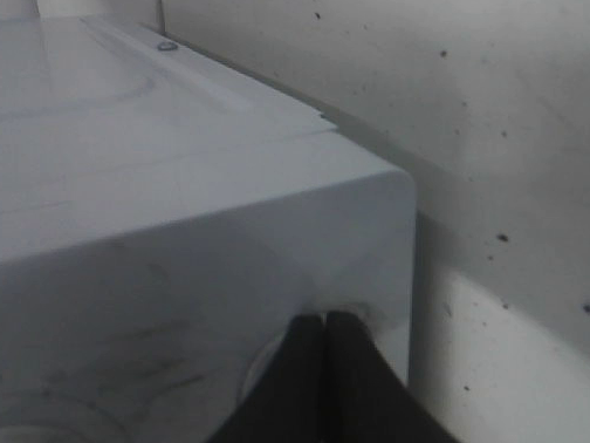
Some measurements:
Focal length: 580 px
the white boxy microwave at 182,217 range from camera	104mm
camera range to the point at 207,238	107mm
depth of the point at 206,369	116mm
